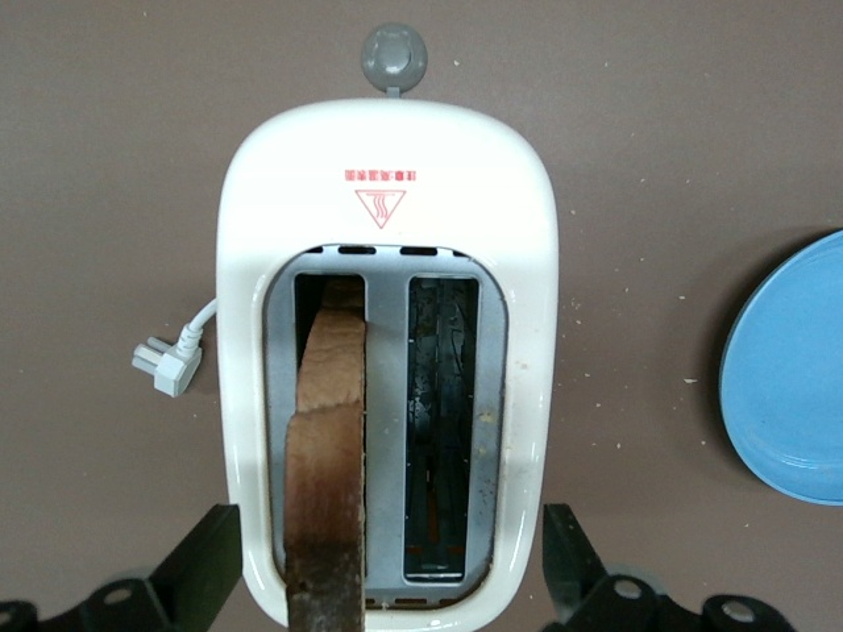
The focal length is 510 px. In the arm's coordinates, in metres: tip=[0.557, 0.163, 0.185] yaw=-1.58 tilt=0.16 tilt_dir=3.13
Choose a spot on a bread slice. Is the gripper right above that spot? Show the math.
Bread slice: at (329, 447)
Where the gripper would land: (399, 459)
Offset right in the picture ≈ -0.012 m
Offset up in the picture ≈ 0.040 m
Picture right, in the arm's axes = (cos(yaw), sin(yaw)) = (cos(-1.58), sin(-1.58)) = (-0.009, -1.000)
Picture up, in the arm's axes = (-sin(yaw), cos(yaw)) = (1.000, -0.009)
Move = offset right × picture right + offset up × picture up = -0.012 × (-0.009, -1.000) + 0.040 × (1.000, -0.009) = (0.040, 0.012) m
New position = tip + move = (0.557, 0.163) + (0.040, 0.012) = (0.597, 0.175) m
Length of the move = √(0.040² + 0.012²) = 0.042 m
Lined up (within 0.02 m)? 0.042 ≥ 0.02, so no
